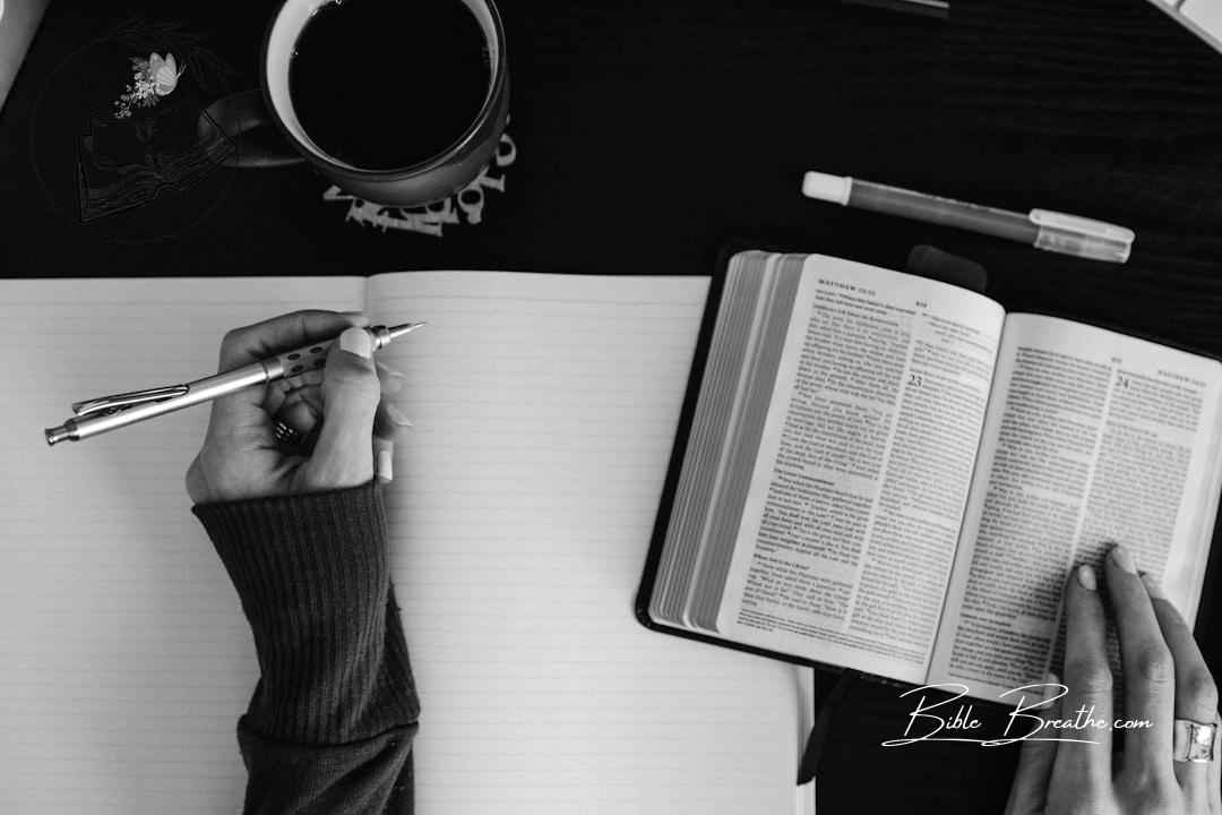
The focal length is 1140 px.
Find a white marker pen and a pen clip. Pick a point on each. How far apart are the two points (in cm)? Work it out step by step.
White marker pen: at (980, 217), depth ~ 47.8 cm
Pen clip: at (126, 400), depth ~ 42.1 cm
Difference in the image plane ~ 34.3 cm
Depth difference = 47.8 - 42.1 = 5.7 cm
Total distance = sqrt(difference in the image plane**2 + depth difference**2) = sqrt(34.3**2 + 5.7**2) = 34.8 cm
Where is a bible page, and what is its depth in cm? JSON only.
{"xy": [865, 468], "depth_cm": 45.7}
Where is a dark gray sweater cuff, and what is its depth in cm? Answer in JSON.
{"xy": [317, 614], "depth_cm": 43.5}
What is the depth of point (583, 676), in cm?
46.6
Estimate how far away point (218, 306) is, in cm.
47.8
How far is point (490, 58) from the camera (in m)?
0.420
